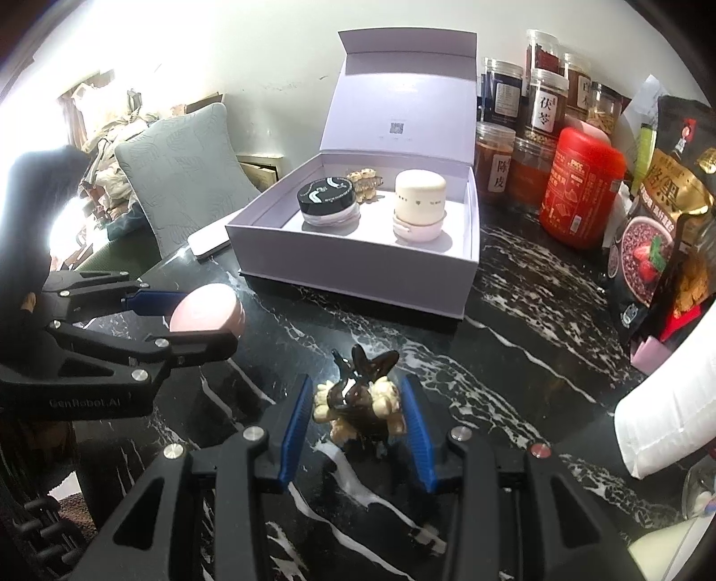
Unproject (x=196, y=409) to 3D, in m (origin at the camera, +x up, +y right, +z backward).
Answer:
(-0.075, -0.119, -0.171)

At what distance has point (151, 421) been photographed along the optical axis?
6.36 inches

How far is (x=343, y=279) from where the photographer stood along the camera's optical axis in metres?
0.228

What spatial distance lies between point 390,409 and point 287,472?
0.053 m

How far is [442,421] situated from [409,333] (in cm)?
12.7

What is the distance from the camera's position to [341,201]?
0.915 ft

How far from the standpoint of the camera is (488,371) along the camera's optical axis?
0.183 metres

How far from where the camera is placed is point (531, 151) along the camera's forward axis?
28.2 cm

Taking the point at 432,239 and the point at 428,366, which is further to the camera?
the point at 432,239

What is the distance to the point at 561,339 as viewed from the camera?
0.193 meters

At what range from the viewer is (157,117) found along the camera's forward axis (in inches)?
51.21

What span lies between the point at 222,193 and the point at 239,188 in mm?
72

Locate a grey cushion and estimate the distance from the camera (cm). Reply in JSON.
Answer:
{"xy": [179, 165], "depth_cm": 67.1}

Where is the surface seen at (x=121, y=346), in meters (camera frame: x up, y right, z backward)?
(-0.016, -0.102, -0.087)

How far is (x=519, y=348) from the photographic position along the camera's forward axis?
0.192 m

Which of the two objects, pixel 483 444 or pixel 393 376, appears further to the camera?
pixel 393 376

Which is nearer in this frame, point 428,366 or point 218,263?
point 428,366
